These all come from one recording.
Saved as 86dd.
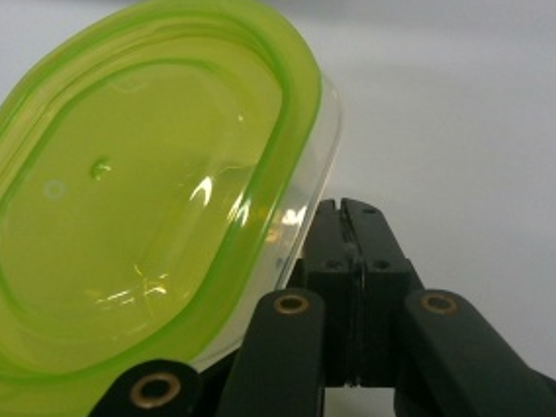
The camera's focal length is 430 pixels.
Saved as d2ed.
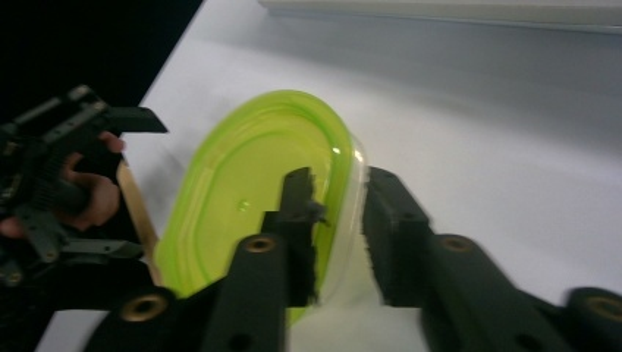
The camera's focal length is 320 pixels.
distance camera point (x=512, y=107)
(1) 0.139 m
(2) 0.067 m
(1) 0.139 m
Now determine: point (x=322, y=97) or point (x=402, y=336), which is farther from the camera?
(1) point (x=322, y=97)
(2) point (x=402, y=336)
(1) point (x=322, y=97)
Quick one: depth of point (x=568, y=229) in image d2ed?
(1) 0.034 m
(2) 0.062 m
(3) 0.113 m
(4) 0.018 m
(3) 0.113 m
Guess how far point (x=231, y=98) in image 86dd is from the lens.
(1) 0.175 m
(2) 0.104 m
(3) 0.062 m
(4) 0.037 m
(1) 0.175 m
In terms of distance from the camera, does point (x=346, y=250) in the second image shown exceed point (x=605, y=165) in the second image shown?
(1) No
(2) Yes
(2) Yes
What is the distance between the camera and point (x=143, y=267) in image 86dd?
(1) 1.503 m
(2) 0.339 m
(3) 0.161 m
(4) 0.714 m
(3) 0.161 m
